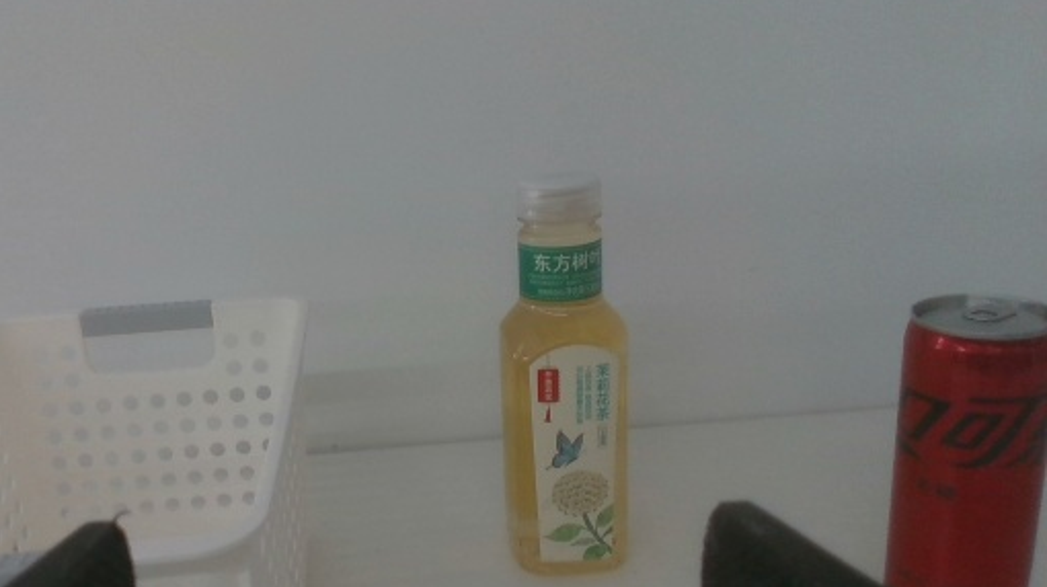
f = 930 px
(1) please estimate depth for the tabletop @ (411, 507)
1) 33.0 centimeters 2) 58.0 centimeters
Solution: 2)
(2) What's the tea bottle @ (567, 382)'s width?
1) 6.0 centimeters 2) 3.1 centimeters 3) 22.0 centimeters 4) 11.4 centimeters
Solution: 1)
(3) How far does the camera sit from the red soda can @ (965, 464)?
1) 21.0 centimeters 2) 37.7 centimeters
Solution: 2)
